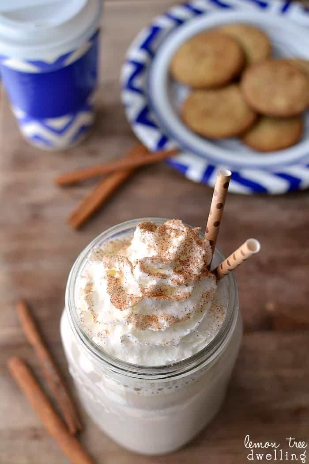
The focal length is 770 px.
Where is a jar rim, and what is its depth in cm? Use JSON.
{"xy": [129, 366], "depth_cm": 32.0}
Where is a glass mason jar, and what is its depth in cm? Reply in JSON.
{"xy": [149, 388], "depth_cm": 33.1}
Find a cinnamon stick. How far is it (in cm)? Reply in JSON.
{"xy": [48, 369], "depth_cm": 41.7}
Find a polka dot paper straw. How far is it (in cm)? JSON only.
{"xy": [217, 206], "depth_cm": 30.7}
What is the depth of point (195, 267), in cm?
32.2
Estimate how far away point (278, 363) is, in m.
0.417
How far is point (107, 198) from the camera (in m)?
0.478
